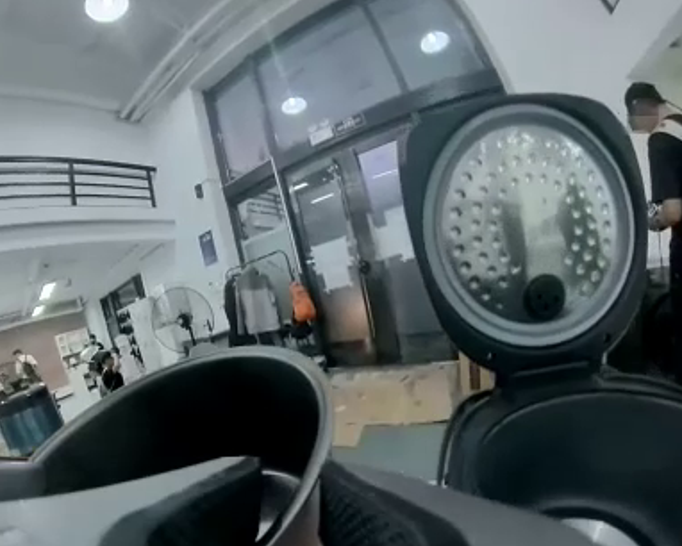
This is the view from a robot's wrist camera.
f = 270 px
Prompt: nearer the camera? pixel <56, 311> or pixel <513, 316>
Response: pixel <513, 316>

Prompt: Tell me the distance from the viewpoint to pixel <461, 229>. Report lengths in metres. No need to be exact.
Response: 0.3

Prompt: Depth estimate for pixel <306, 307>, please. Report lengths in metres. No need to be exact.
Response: 2.7

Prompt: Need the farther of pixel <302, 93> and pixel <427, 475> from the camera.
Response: pixel <302, 93>

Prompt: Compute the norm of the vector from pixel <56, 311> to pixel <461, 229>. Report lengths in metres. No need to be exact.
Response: 7.6

